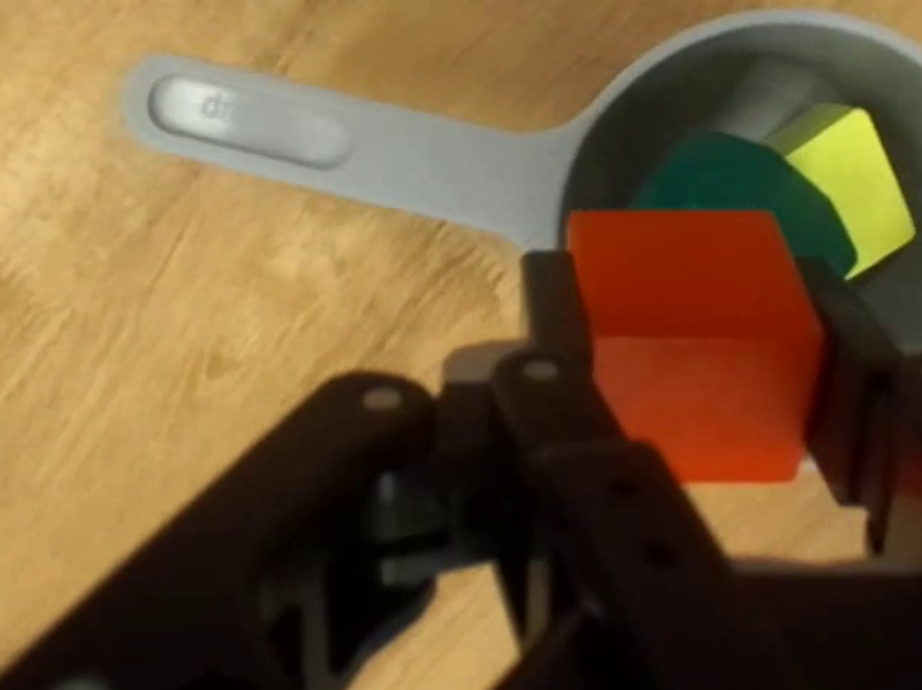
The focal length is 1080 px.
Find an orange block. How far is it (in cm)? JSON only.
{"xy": [705, 342], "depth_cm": 14.4}
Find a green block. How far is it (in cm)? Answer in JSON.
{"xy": [736, 175], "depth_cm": 20.4}
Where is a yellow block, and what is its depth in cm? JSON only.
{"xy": [861, 183], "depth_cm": 21.6}
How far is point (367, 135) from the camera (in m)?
0.198
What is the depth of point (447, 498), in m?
0.118
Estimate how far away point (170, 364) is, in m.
0.270
